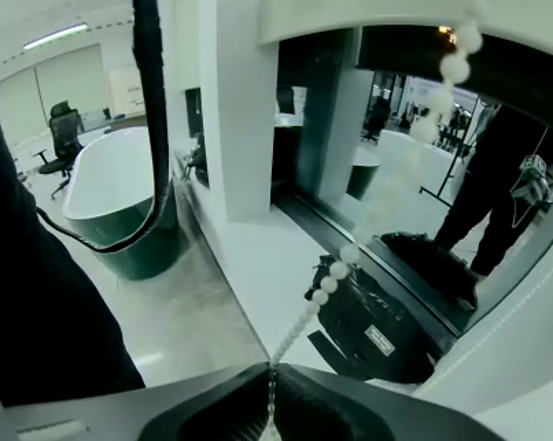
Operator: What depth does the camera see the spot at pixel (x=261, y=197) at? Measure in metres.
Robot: About 0.825m
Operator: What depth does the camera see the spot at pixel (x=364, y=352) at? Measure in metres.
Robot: About 0.329m
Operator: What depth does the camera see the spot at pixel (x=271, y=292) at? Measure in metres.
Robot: About 0.560m
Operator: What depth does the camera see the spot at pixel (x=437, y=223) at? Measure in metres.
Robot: About 2.071m
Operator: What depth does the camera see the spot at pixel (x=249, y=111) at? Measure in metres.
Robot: About 0.631m
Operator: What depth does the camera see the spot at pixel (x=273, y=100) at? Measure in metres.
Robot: About 0.647m
